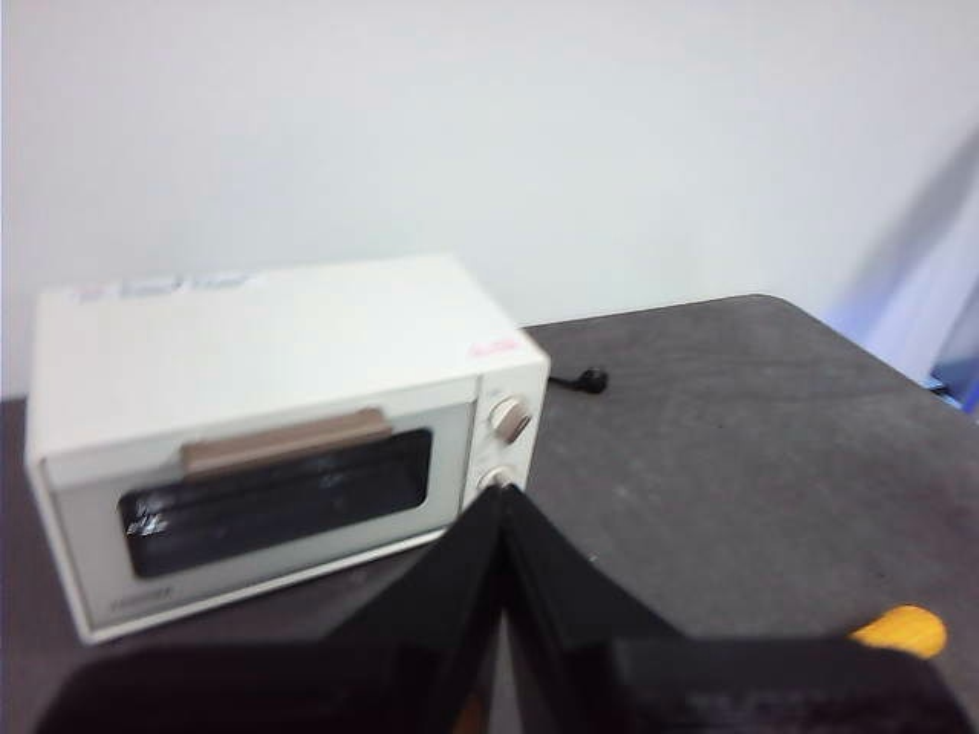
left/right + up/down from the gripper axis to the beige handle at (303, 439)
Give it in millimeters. 131 to the left, then 134 down
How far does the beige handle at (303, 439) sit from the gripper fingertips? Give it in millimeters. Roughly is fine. 353
